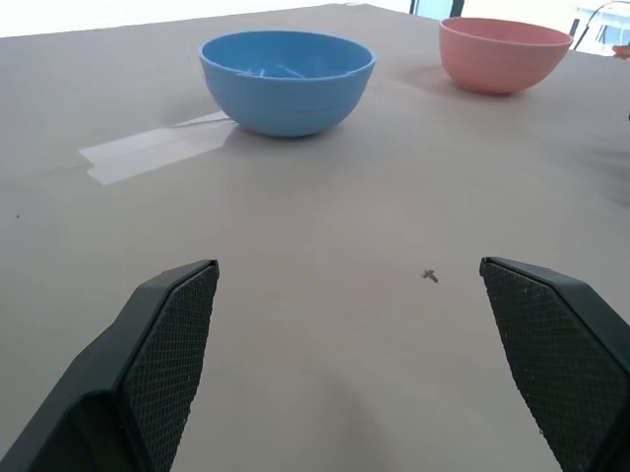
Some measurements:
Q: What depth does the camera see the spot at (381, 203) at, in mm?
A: 242 millimeters
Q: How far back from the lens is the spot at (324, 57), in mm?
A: 344 millimeters
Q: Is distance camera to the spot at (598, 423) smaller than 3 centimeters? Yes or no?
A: no
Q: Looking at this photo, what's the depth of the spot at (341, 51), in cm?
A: 33.3 centimeters
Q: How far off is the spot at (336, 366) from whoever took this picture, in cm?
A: 15.1 centimeters
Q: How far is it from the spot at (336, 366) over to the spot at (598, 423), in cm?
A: 9.9 centimeters
